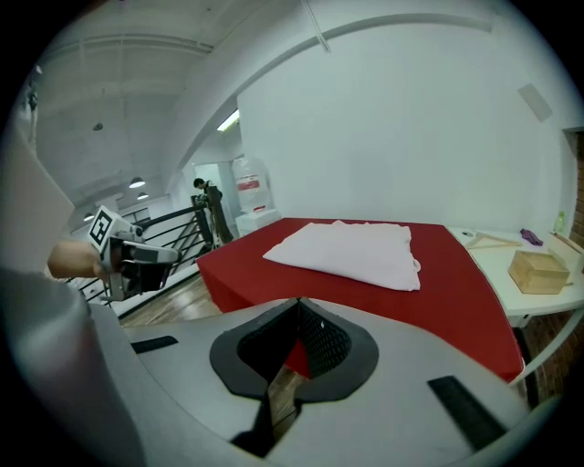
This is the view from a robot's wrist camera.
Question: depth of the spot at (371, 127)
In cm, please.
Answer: 61.1

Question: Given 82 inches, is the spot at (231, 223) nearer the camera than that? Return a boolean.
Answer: false

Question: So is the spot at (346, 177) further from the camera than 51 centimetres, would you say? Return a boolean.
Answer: true

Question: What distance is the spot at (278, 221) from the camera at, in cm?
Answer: 112.2

